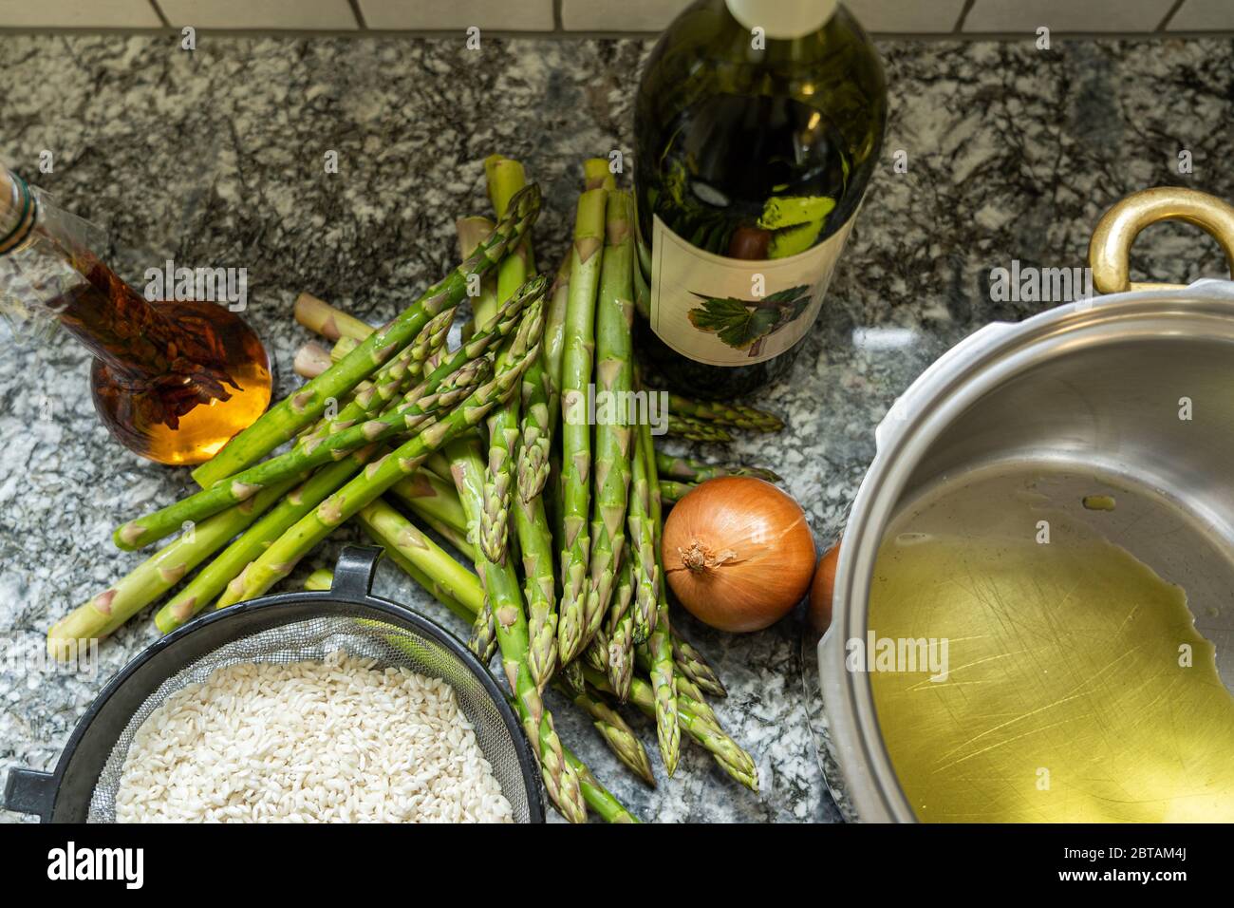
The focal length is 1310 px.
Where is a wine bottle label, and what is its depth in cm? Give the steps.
Pixel: (737, 299)
Edge pixels: (653, 304), (826, 290)
Size in pixels = sqrt((826 - 653)^2 + (304 - 290)^2) = 174 px
True size: about 7.0 cm
Distance = focal length * true size / size in pixels = 1310 * 7.0 / 174 = 52.7 cm
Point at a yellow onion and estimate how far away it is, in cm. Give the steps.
Pixel: (738, 553)
Edge pixels: (700, 485), (776, 620)
Size in pixels = sqrt((776 - 700)^2 + (620 - 485)^2) = 155 px
True size: about 6.7 cm
Distance = focal length * true size / size in pixels = 1310 * 6.7 / 155 = 56.6 cm
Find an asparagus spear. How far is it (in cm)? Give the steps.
Pixel: (579, 419)
Edge pixels: (564, 664), (590, 189)
Size in pixels = sqrt((590 - 564)^2 + (664 - 189)^2) = 476 px
True size: about 21.2 cm
Distance = focal length * true size / size in pixels = 1310 * 21.2 / 476 = 58.3 cm
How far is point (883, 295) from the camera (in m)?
0.652
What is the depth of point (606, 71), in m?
0.684
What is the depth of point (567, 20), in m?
0.678
